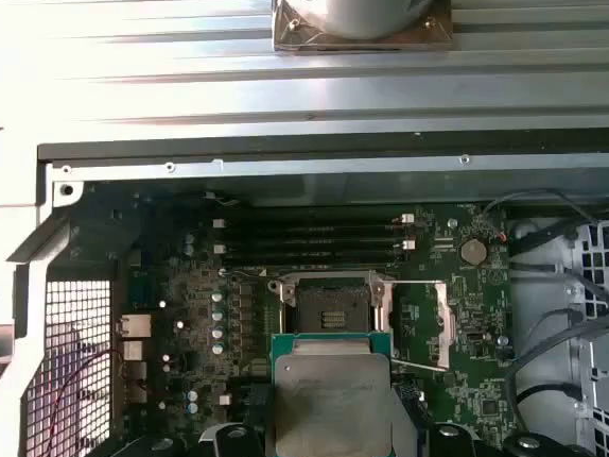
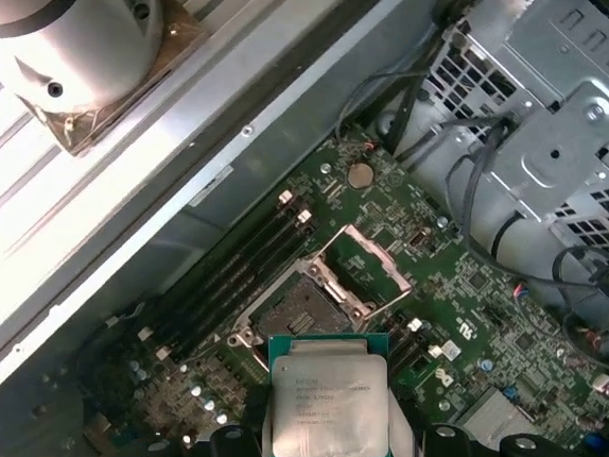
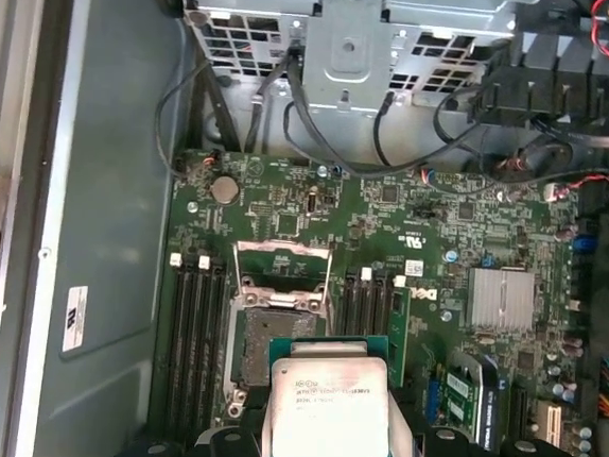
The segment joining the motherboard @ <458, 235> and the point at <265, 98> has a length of 18.4 centimetres.
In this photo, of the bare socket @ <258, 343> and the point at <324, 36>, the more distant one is the bare socket @ <258, 343>.
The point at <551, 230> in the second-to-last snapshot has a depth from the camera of 34.3 centimetres.
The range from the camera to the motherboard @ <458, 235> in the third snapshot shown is 31.3 centimetres.
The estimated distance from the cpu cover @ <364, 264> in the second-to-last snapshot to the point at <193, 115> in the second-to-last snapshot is 19.3 centimetres.
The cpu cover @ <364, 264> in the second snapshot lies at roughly 32.8 centimetres from the camera.
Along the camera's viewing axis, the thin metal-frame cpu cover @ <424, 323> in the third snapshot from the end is 33.3 centimetres out.
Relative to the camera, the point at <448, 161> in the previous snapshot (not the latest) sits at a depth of 35.0 centimetres.
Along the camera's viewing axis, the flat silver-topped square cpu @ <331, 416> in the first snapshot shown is 15.2 centimetres out.
